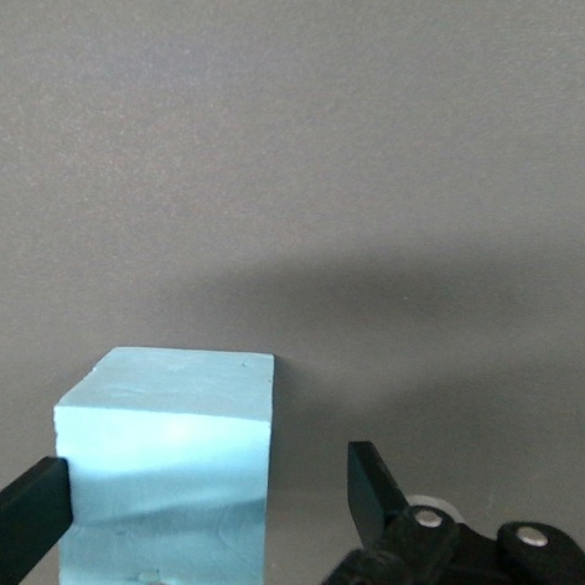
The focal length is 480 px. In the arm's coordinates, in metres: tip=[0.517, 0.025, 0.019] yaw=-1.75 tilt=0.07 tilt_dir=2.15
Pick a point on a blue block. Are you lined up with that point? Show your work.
Blue block: pixel (169, 466)
Where the gripper would land: (210, 474)
Gap right in the image ~ -0.007 m
Gap up in the image ~ 0.019 m
Image right, in the arm's axes = (cos(yaw), sin(yaw)) = (cos(-1.75), sin(-1.75)) = (-0.178, -0.984)
Image up, in the arm's axes = (-sin(yaw), cos(yaw)) = (0.984, -0.178)
Move = gap right * image right + gap up * image up = -0.007 * (-0.178, -0.984) + 0.019 * (0.984, -0.178) = (0.020, 0.004) m
Goal = tip + move = (0.517, 0.025) + (0.020, 0.004) = (0.537, 0.029) m
Distance to move = sqrt(0.020**2 + 0.004**2) = 0.02040 m
Lined up (within 0.02 m)? 0.02040 >= 0.02, so no
